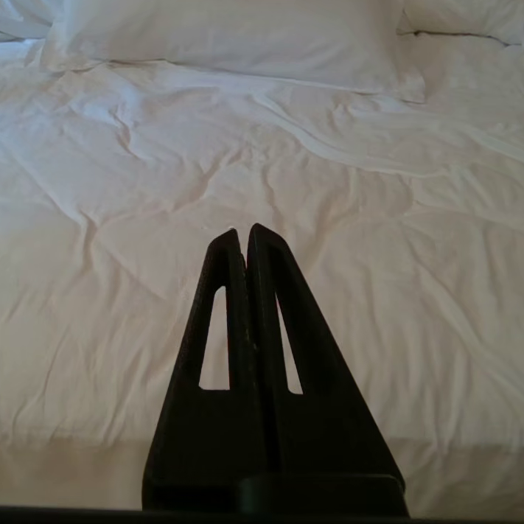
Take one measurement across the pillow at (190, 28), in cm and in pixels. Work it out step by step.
True span ≈ 72.1 cm
Opposite edges: (65, 18), (399, 47)
Span in pixels = √((399 − 65)² + (47 − 18)²) = 335 px
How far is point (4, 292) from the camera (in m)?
0.56
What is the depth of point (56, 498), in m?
0.52
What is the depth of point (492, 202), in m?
0.65
